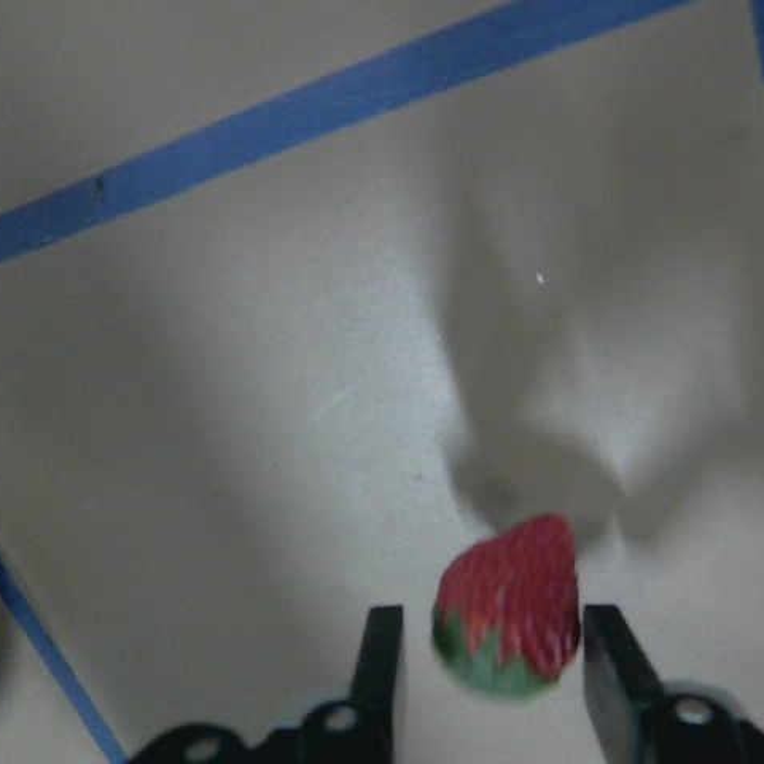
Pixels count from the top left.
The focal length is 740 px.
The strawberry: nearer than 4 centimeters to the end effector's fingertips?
yep

